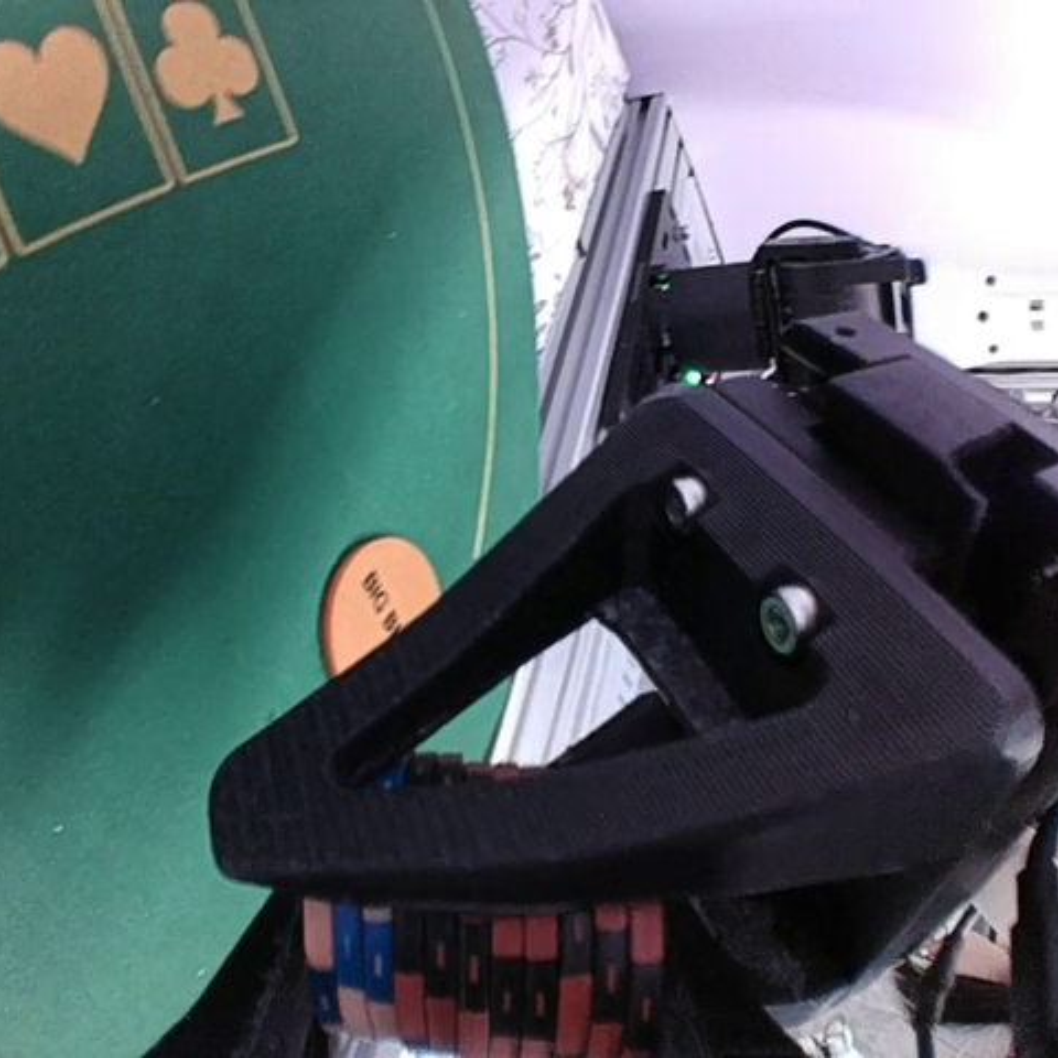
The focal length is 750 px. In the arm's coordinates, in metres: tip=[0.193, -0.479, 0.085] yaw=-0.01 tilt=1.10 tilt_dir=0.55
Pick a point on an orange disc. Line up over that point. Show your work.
Orange disc: pixel (384, 585)
Going straight down, the gripper lands at: (133, 784)
Error right in the picture ≈ 0.080 m
Error up in the picture ≈ 0.039 m
Picture right, in the arm's axes = (cos(yaw), sin(yaw)) = (cos(-0.01), sin(-0.01)) = (1.000, -0.010)
Picture up, in the arm's axes = (-sin(yaw), cos(yaw)) = (0.010, 1.000)
Move = error right * picture right + error up * picture up = 0.080 * (1.000, -0.010) + 0.039 * (0.010, 1.000) = (0.080, 0.038) m
Goal = tip + move = (0.193, -0.479) + (0.080, 0.038) = (0.273, -0.441) m
Length of the move = sqrt(0.080^2 + 0.038^2) = 0.089 m
Lined up before moving (within 0.02 m)? 0.089 >= 0.02, so no
